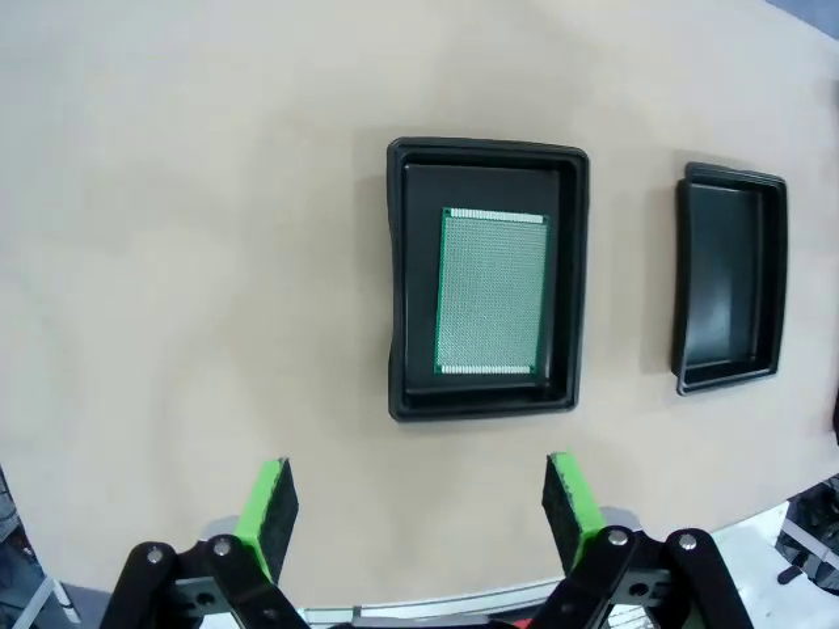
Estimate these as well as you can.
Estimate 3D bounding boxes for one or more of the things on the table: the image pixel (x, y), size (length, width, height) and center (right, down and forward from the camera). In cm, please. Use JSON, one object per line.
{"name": "black plastic tray", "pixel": [426, 176], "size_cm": [19.0, 13.9, 3.1], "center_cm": [4.7, -2.4, 32.5]}
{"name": "black plastic tray", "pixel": [732, 226], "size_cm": [19.0, 14.3, 3.0], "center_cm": [27.7, -3.4, 35.5]}

